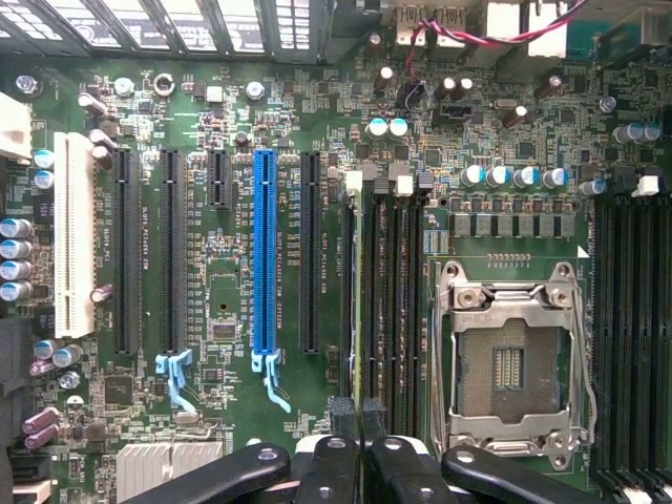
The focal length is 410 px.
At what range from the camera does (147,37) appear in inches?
6.67

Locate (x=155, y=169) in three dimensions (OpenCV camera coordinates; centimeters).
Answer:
(-8.2, -4.0, 18.9)

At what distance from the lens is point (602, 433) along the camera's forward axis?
20.4cm

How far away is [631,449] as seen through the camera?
0.206 m

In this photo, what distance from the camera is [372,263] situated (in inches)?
7.67

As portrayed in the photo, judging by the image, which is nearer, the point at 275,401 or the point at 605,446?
the point at 275,401

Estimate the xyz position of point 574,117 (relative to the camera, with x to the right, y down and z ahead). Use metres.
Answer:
(0.119, -0.069, 0.203)

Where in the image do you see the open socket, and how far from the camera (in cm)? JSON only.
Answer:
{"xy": [509, 362], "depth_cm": 20.0}

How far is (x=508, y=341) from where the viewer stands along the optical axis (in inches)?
7.85

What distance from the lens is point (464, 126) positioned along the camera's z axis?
199mm

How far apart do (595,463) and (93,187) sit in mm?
274

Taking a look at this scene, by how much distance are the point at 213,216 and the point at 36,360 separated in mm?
100

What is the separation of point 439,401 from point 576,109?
0.159 metres

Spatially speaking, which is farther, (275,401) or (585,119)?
(585,119)

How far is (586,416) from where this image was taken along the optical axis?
0.663ft

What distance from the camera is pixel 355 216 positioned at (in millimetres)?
188

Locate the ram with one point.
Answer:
[357, 294]

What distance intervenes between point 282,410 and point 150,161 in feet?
0.429

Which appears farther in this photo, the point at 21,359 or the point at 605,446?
the point at 605,446
